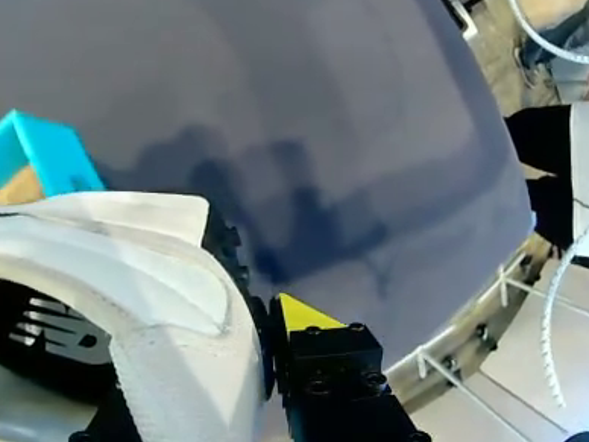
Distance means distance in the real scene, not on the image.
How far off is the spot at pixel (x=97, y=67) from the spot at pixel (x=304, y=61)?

Around 28.6 cm.

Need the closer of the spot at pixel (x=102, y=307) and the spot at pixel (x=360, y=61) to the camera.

The spot at pixel (x=102, y=307).

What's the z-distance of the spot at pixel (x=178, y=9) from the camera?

Around 34.6 cm.

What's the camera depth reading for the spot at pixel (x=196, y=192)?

Around 39.2 cm.

